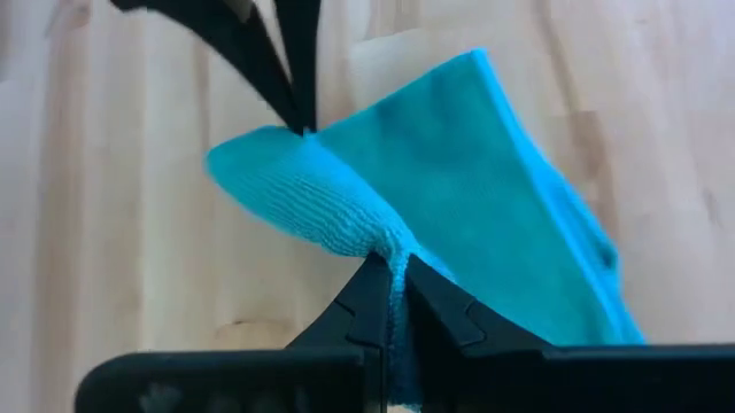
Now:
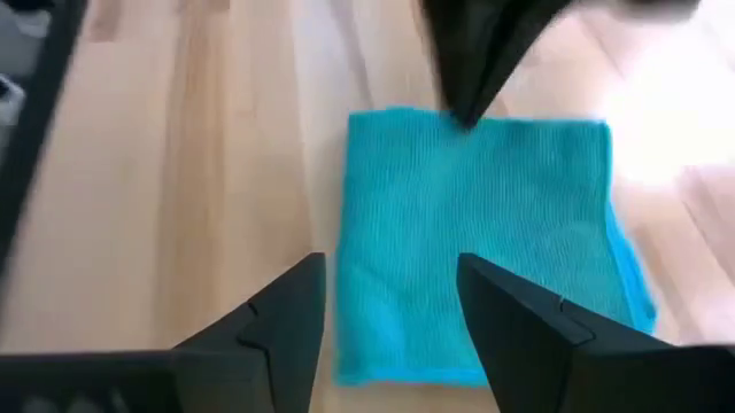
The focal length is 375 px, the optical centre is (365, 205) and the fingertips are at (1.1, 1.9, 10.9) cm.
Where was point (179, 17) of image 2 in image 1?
[49, 41]
